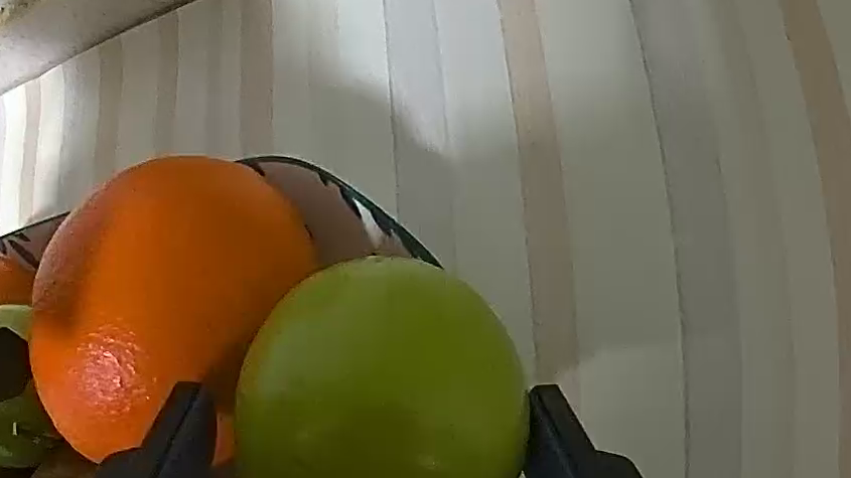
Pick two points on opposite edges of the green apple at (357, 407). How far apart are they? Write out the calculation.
Physical size ≈ 4.6 cm
Opposite edges: (237, 395), (526, 425)
Size in pixels = √((526 − 237)² + (425 − 395)²) = 291 px
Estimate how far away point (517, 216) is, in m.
0.167
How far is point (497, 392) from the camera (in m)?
0.088
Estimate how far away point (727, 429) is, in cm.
13.4
